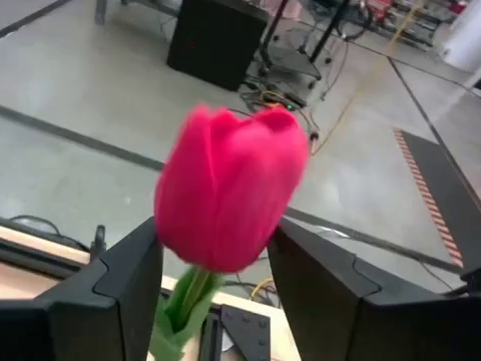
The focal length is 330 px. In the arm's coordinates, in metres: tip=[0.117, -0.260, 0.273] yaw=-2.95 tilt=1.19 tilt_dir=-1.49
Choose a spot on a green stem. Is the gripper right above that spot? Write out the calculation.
Green stem: pixel (193, 291)
Going straight down, the gripper lands at: (224, 233)
Gap right in the image ~ -0.007 m
Gap up in the image ~ -0.016 m
Image right, in the arm's axes = (cos(yaw), sin(yaw)) = (cos(-2.95), sin(-2.95)) = (-0.982, -0.190)
Image up, in the arm's axes = (-sin(yaw), cos(yaw)) = (0.190, -0.982)
Move = gap right * image right + gap up * image up = -0.007 * (-0.982, -0.190) + (-0.016) * (0.190, -0.982) = (0.004, 0.017) m
New position = tip + move = (0.117, -0.260) + (0.004, 0.017) = (0.121, -0.243) m
Length of the move = sqrt(0.004**2 + 0.017**2) = 0.017 m
Lined up (within 0.02 m)? 0.017 < 0.02, so yes
